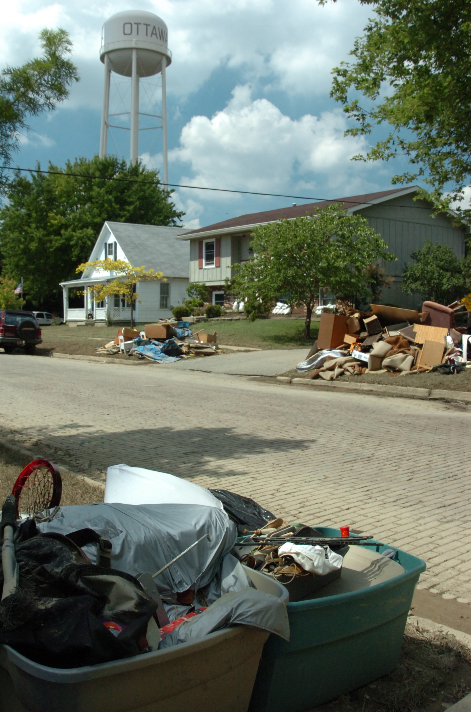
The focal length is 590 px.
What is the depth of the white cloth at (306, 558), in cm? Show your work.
Edge pixels: (278, 555), (342, 560)
Physical span ≈ 30.6 cm
Span in pixels = √((342 − 278)² + (560 − 555)²) = 64 px
Depth = focal length × physical span ÷ span in pixels = 590 × 30.6 ÷ 64 = 282.1 cm
